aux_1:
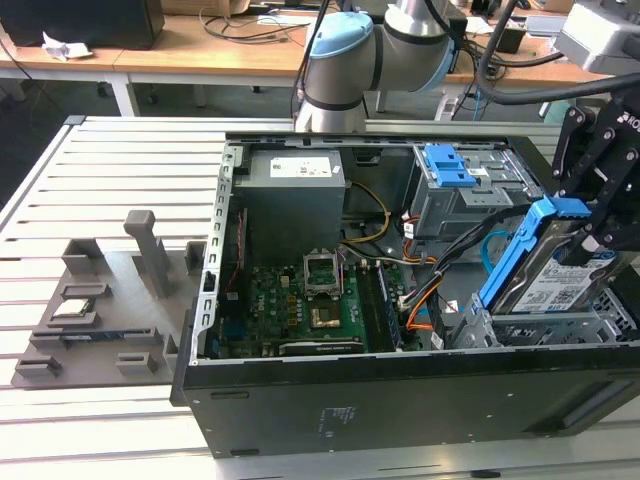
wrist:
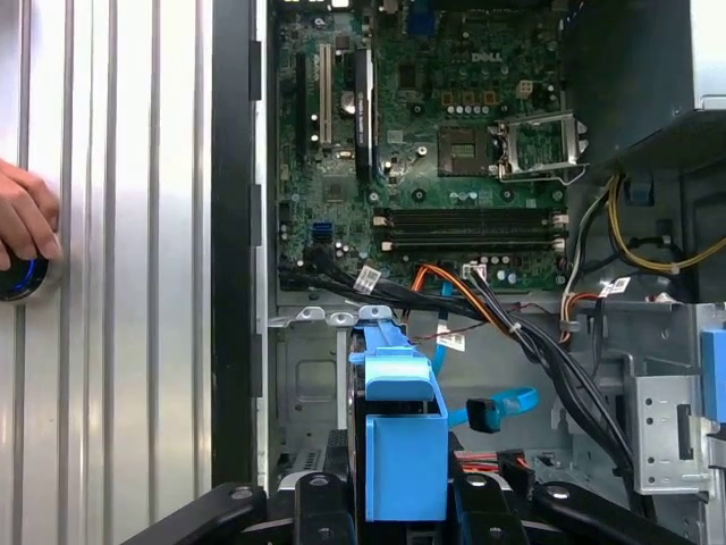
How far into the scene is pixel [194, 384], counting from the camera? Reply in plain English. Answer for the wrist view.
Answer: It's 39.5 centimeters away.
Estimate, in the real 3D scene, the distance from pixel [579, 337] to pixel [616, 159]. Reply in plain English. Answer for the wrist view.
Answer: Just about 13.6 centimeters.
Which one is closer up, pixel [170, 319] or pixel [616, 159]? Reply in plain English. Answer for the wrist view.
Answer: Going with pixel [616, 159].
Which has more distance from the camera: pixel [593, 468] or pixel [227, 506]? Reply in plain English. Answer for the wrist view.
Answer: pixel [593, 468]
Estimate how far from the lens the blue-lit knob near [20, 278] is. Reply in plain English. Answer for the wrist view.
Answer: 36.8 centimeters.
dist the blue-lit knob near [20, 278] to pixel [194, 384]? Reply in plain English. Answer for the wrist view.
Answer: Looks like 16.6 centimeters.
